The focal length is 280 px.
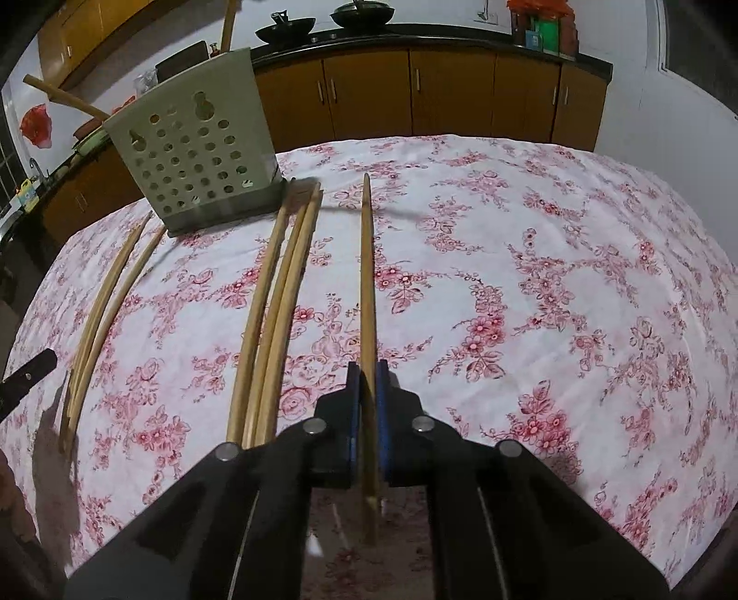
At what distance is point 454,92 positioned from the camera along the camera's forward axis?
0.999 metres

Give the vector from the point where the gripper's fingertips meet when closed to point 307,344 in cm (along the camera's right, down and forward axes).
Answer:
(-3.2, -1.4, 1.6)

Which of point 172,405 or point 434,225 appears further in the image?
point 434,225

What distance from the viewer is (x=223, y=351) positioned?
0.480 feet

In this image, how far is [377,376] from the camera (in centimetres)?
11.0

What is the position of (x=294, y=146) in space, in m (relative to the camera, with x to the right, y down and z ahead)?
(-0.358, -0.765, 1.218)

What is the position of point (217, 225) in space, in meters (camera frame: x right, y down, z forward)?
(-0.136, -0.069, 0.228)

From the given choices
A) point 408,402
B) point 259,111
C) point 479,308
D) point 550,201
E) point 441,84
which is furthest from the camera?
point 441,84

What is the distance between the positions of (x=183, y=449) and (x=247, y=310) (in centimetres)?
9.2

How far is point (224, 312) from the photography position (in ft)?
0.536

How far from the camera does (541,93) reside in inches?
36.28

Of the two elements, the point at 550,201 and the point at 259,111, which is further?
the point at 550,201

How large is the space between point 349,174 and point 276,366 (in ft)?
0.642

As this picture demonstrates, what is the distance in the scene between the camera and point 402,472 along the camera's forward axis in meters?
0.065

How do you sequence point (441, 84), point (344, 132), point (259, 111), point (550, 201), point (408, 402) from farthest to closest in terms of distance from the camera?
1. point (344, 132)
2. point (441, 84)
3. point (550, 201)
4. point (259, 111)
5. point (408, 402)

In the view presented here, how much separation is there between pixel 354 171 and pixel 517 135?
1408 millimetres

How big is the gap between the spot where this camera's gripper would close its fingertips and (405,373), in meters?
0.017

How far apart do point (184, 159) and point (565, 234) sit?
309mm

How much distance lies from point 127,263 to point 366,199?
0.258 meters

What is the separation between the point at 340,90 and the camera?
1.003 metres

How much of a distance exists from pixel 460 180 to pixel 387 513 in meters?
0.254

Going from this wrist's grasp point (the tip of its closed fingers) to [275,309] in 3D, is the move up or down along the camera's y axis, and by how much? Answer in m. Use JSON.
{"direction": "up", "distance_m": 0.032}

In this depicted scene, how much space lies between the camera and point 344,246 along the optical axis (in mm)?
188

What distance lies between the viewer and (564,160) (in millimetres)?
267

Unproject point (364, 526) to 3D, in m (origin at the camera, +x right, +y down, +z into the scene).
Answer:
(-0.001, 0.092, 0.089)

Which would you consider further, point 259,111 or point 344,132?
point 344,132

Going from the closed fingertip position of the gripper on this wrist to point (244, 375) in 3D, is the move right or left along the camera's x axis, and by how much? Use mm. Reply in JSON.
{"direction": "left", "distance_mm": 64}
